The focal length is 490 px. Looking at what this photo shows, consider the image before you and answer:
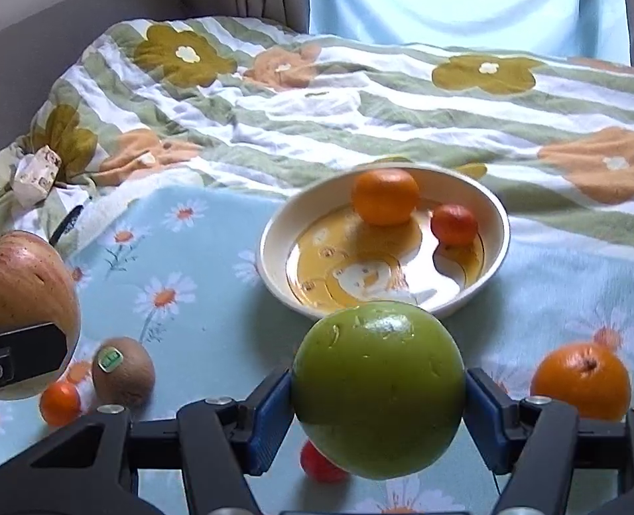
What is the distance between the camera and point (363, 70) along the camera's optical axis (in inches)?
47.56

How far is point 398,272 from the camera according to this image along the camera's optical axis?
0.39m

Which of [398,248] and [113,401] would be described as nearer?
[113,401]

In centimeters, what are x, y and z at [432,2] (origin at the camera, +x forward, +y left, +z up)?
(149.0, -37.2, 86.7)

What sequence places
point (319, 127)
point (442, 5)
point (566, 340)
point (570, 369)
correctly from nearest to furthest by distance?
1. point (570, 369)
2. point (566, 340)
3. point (319, 127)
4. point (442, 5)

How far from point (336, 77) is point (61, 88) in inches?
30.00

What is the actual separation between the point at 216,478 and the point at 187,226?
46.3 centimetres

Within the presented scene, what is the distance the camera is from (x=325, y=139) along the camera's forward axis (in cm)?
101.5

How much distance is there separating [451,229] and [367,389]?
0.28m

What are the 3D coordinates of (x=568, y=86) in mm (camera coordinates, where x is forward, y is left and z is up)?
(985, -570, 400)

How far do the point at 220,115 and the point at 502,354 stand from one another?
1.07 meters

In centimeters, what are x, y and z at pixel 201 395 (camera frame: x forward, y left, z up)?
(34.0, 8.5, -9.8)

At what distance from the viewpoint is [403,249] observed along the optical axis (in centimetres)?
40.7

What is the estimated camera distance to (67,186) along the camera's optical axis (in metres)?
1.09

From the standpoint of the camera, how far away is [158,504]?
0.28m

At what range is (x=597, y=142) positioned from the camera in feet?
2.67

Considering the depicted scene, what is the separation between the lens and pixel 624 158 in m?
0.76

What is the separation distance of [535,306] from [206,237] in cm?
31.5

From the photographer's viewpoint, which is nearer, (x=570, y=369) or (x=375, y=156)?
(x=570, y=369)

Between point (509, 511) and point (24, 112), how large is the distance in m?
1.54

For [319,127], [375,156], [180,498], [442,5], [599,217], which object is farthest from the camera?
[442,5]

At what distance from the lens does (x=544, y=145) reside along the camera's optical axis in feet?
2.79

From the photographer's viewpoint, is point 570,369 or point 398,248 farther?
point 398,248
